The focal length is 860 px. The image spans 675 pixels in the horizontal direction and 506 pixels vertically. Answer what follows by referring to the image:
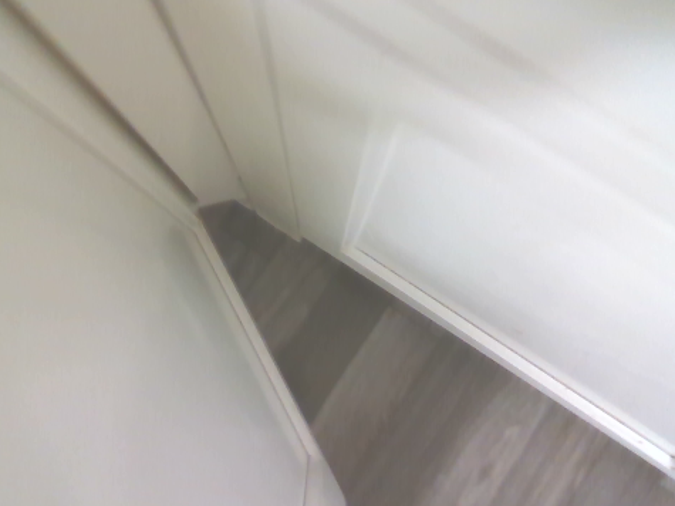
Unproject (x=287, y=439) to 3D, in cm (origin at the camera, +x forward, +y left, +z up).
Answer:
(65.7, 3.8, -14.2)

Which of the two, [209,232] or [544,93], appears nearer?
[544,93]

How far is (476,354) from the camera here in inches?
34.96

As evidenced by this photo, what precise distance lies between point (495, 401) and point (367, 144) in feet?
1.912

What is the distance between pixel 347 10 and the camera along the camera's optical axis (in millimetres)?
235

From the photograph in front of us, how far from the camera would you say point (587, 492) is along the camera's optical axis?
87.9cm

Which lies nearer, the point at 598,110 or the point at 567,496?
the point at 598,110

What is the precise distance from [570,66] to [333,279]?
703 millimetres

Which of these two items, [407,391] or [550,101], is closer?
[550,101]

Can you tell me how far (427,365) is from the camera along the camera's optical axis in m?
0.886

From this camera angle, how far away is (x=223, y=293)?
2.422 ft

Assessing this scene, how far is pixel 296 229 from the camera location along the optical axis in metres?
0.799

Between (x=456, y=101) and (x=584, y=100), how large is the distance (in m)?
0.053

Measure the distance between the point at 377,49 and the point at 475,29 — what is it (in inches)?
2.01

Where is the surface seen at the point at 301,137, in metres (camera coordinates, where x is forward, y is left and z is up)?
(0.420, 0.017, 0.057)

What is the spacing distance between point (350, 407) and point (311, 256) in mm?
159

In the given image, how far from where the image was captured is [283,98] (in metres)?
0.368

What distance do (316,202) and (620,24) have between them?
418mm

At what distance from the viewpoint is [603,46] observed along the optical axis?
179 mm

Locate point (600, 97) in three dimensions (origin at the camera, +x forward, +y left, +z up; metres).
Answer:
(0.200, -0.060, 0.036)

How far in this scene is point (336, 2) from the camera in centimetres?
23.5
